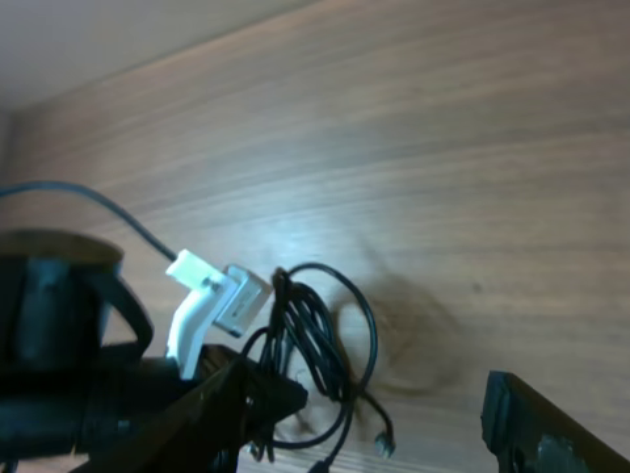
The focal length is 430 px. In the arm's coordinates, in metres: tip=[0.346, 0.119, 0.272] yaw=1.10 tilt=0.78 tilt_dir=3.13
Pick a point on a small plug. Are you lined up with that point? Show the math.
Small plug: pixel (385, 444)
Spot straight below the gripper: (513, 359)
Gap right in the picture ≈ -0.114 m
Gap up in the picture ≈ -0.075 m
Picture right, in the arm's axes = (cos(yaw), sin(yaw)) = (cos(1.10), sin(1.10)) = (0.454, 0.891)
Picture up, in the arm's axes = (-sin(yaw), cos(yaw)) = (-0.891, 0.454)
Move = gap right · picture right + gap up · picture up = -0.114 · (0.454, 0.891) + (-0.075) · (-0.891, 0.454) = (0.015, -0.136) m
Target = tip + move = (0.346, 0.119) + (0.015, -0.136) = (0.361, -0.017) m
Length of the move = √(0.015² + (-0.136)²) = 0.137 m
Lined up (within 0.02 m)? 0.137 ≥ 0.02, so no
